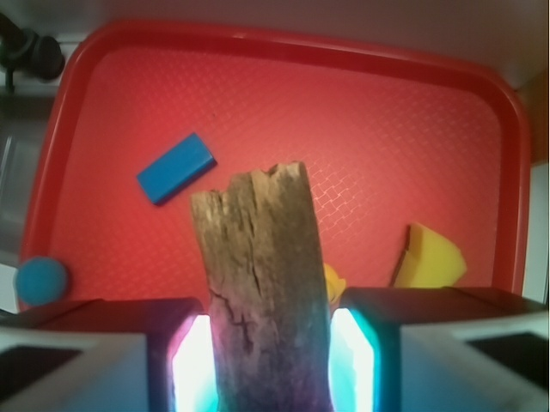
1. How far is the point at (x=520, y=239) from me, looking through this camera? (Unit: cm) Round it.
Approximately 20 cm.
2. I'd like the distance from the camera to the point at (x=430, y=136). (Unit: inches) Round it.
9 in from the camera.
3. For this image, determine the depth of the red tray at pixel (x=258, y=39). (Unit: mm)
The depth is 236 mm.
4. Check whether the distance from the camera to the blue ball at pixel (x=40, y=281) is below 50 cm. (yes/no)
yes
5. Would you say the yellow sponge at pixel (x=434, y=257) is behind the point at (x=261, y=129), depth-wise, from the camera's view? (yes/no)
no
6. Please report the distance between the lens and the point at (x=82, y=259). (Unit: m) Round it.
0.24 m from the camera.
